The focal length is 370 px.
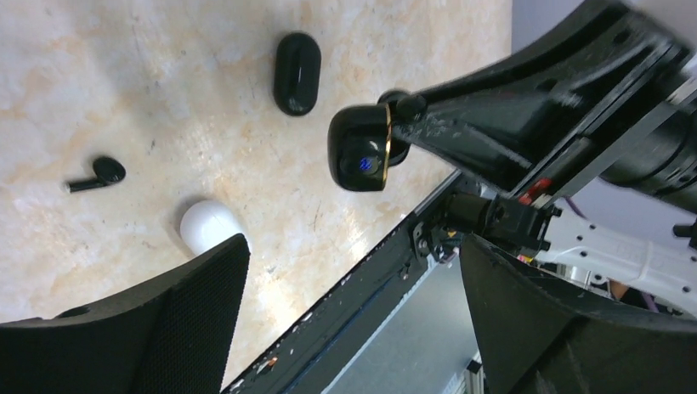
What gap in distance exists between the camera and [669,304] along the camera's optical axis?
40.5 cm

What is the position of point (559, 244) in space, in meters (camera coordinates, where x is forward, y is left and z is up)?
(0.440, -0.257, -0.057)

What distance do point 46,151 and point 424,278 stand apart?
0.492 m

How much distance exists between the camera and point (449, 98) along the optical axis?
0.661 ft

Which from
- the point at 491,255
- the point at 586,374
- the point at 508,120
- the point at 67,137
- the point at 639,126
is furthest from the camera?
the point at 67,137

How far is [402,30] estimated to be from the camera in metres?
0.403

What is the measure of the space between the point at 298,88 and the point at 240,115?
0.051 meters

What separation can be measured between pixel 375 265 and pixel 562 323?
1.315ft

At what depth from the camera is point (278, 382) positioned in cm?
39.2

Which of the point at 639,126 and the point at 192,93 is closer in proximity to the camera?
the point at 639,126

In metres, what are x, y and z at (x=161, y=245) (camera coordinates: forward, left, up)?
(0.268, 0.135, -0.036)

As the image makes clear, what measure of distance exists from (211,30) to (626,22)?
24.2cm

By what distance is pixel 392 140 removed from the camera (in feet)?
0.658

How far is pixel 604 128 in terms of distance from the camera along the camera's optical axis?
17.4 centimetres

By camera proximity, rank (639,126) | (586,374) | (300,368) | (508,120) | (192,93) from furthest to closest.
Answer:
(300,368) > (192,93) > (508,120) > (639,126) > (586,374)

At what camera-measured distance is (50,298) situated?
0.740 ft

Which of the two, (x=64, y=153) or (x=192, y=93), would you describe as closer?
(x=64, y=153)

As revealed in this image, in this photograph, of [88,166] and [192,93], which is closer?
[88,166]

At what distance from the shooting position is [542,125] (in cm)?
19.1

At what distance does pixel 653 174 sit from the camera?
7.55 inches

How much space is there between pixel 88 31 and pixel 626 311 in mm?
270

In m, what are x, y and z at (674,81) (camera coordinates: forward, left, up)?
(0.147, -0.135, 0.047)

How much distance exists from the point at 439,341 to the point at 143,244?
1.896 feet
